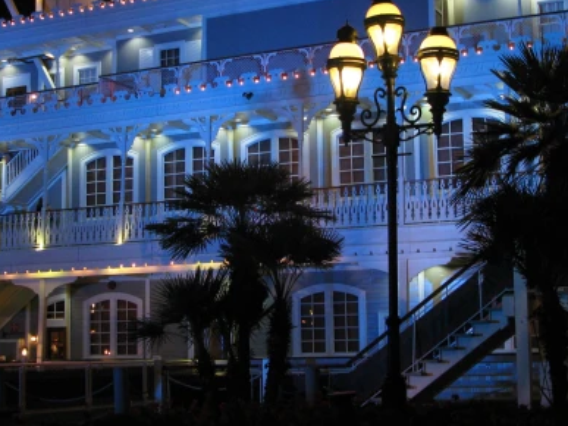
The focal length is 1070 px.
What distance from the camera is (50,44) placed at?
107 feet

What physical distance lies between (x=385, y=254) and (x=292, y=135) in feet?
18.2

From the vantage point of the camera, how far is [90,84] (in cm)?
2843

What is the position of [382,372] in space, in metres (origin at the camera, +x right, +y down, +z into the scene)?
(1.59, 2.57, 17.30)

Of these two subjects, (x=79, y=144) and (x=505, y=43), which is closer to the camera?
(x=505, y=43)

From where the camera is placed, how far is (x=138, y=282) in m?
29.4

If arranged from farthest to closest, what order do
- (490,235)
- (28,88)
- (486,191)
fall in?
(28,88) > (486,191) > (490,235)

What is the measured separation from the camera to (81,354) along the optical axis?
98.3ft

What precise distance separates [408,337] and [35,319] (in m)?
16.5

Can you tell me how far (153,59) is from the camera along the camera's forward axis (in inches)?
1246

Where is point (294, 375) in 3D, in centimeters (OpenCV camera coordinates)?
(20, 309, 2042)

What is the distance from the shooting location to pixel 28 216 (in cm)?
2863

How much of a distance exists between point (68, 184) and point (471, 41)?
12588mm

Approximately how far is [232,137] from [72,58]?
7.19 m

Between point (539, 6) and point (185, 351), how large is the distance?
13.0 m

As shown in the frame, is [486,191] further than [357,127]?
No

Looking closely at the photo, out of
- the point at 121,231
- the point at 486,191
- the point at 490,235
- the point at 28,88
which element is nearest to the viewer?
the point at 490,235

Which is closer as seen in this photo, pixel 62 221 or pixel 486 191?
pixel 486 191

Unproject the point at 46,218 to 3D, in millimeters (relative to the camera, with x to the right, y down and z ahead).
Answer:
(-6282, 134, 28356)

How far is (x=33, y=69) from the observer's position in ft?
110

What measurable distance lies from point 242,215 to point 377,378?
11.3 feet

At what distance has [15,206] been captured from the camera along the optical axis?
1217 inches

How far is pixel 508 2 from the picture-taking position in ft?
91.3
